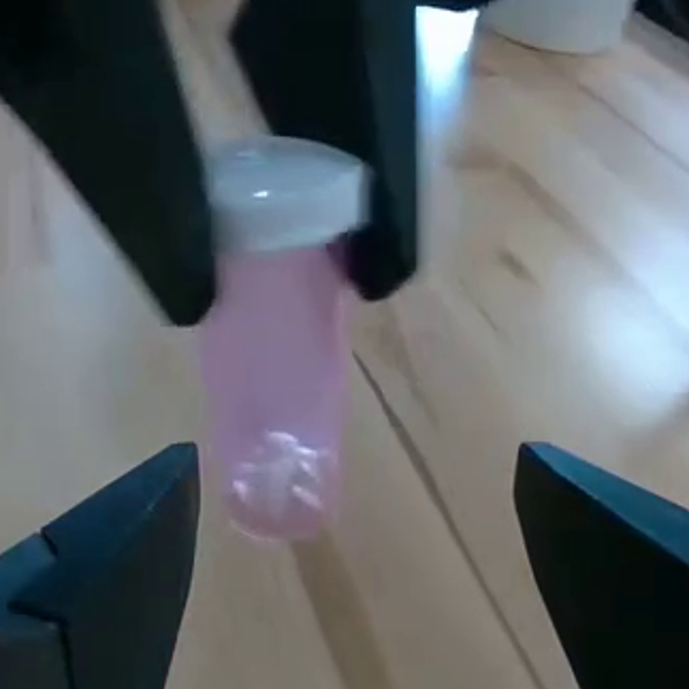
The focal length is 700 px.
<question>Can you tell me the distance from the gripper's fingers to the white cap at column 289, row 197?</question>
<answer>4.9 cm</answer>
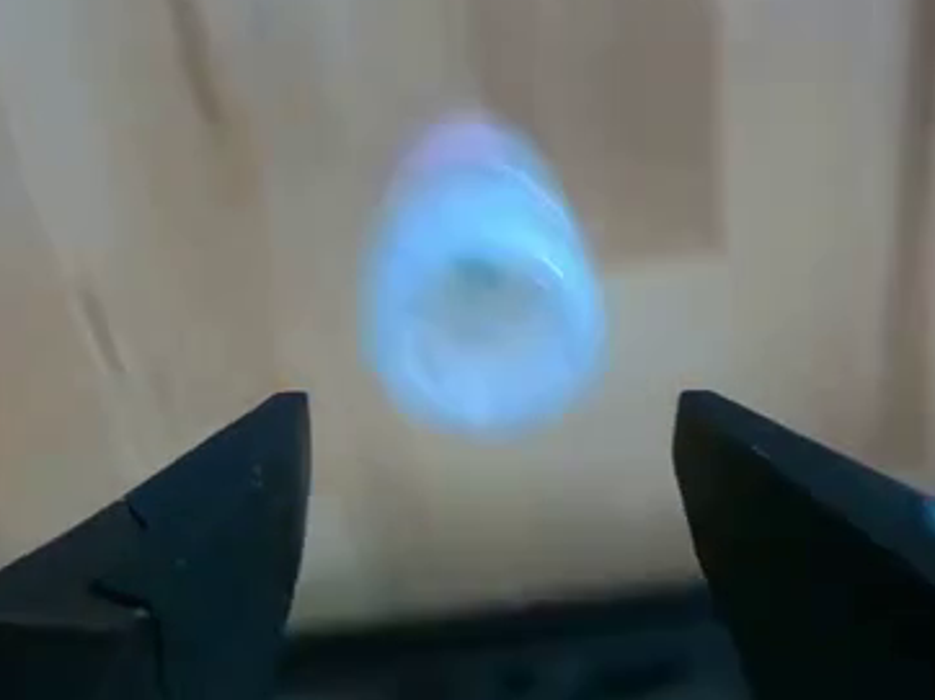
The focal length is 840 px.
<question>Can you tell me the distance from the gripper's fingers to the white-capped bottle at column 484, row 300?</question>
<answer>1.9 cm</answer>
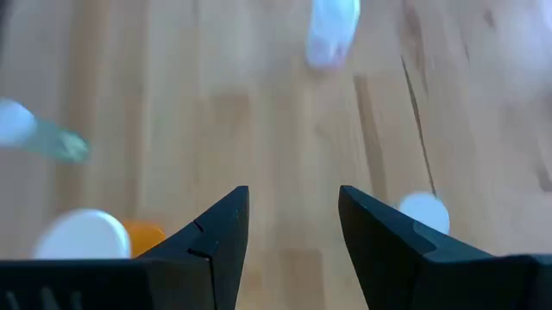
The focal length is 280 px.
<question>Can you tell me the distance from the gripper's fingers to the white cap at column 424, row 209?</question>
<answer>7.7 cm</answer>
